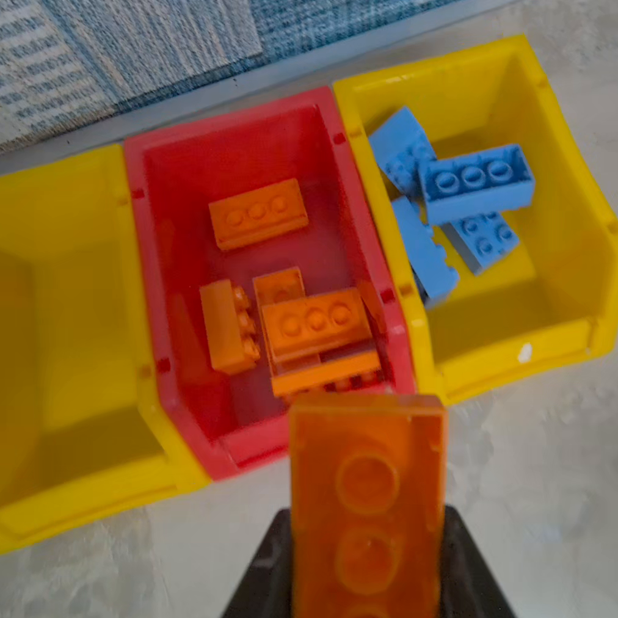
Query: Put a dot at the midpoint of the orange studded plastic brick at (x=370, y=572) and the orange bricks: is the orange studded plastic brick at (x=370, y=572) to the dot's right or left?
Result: Right
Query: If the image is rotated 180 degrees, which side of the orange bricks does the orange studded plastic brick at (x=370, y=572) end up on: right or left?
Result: Left
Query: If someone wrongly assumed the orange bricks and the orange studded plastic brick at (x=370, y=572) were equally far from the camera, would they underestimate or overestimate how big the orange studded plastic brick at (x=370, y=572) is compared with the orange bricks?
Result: Overestimate
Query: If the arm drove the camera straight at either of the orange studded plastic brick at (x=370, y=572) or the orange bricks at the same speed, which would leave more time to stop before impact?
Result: The orange bricks
